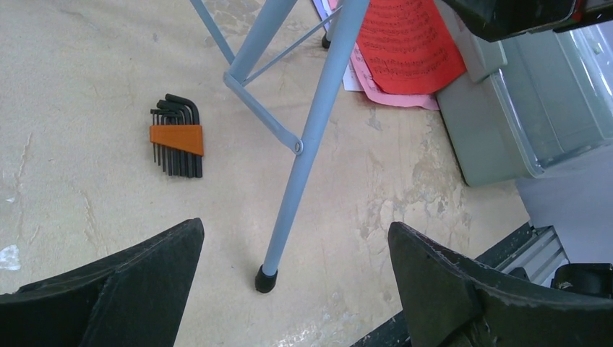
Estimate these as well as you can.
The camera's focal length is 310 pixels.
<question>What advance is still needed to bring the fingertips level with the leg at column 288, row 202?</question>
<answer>about 2.4 in</answer>
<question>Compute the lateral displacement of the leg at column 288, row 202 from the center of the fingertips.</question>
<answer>left: 0.4 in</answer>
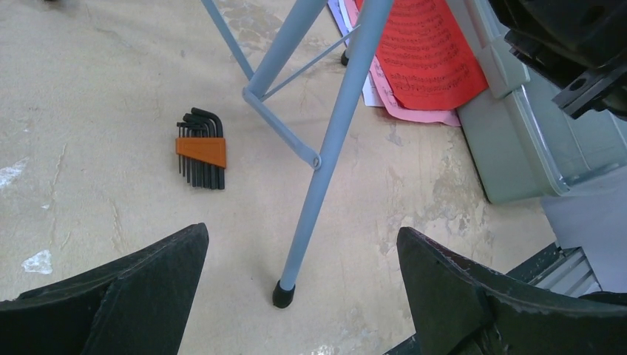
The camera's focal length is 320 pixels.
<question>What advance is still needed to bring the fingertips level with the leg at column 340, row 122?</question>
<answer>about 3.4 in</answer>
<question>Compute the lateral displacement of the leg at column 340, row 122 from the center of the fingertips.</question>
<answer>right: 0.9 in</answer>
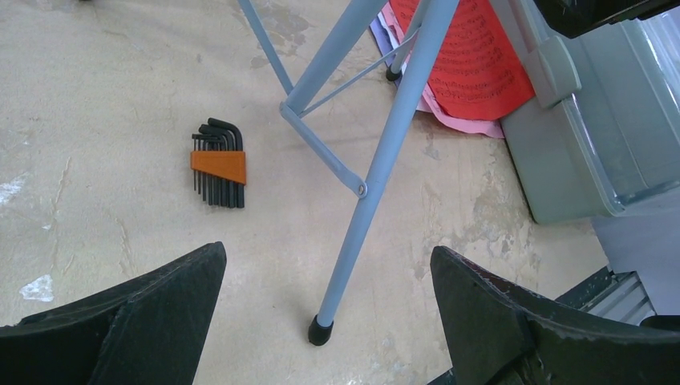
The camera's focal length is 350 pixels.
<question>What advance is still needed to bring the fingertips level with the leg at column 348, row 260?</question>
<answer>about 2.0 in</answer>
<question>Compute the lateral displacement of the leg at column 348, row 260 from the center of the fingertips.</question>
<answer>right: 0.4 in</answer>
